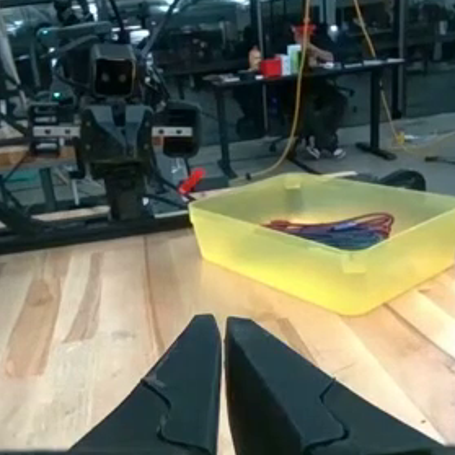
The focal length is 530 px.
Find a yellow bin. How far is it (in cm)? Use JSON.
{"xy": [348, 279], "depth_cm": 46.4}
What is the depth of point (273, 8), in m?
4.30
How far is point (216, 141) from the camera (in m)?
4.75
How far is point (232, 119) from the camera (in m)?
4.66
